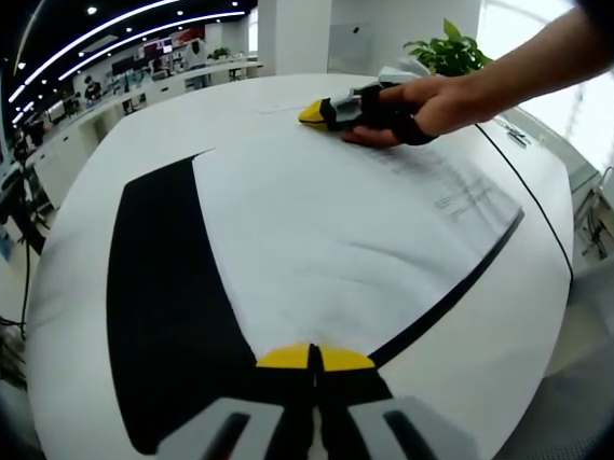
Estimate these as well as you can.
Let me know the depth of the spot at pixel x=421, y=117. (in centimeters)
20.6 centimeters.

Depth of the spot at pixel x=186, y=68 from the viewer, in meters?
2.892 meters.

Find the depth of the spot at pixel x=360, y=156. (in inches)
10.3 inches.

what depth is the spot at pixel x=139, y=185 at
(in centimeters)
23.9 centimeters.

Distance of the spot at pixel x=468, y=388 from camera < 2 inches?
No.

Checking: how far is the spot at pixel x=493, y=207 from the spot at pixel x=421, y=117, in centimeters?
13.8 centimeters.

